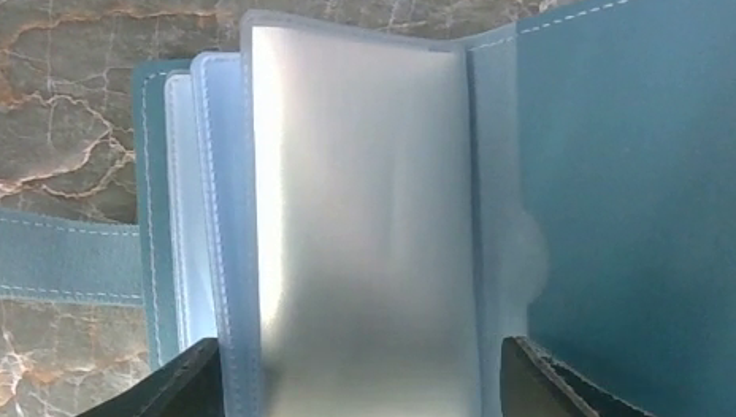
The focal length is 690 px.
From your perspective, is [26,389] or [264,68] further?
[26,389]

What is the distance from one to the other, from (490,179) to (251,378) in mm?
67

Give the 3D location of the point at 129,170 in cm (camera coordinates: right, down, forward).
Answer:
(-6.5, -1.0, 18.7)

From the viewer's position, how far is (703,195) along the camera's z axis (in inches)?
4.55

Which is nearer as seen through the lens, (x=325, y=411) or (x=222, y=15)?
(x=325, y=411)

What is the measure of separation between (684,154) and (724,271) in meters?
0.02

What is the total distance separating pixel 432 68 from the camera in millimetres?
155

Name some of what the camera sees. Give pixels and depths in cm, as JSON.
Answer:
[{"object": "silvery-grey credit card", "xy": [360, 240], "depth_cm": 14.8}]

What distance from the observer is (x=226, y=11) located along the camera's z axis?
0.599ft

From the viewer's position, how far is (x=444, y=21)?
0.17 m

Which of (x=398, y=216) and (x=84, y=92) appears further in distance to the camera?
(x=84, y=92)

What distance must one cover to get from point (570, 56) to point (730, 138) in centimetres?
3.7

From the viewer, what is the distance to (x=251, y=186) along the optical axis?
148mm

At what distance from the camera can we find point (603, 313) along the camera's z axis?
5.17 inches

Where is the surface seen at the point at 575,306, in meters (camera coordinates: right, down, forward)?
(0.042, 0.020, 0.137)

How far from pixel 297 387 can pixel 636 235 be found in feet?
0.24

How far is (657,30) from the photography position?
12.2 centimetres

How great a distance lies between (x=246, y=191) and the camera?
150 mm
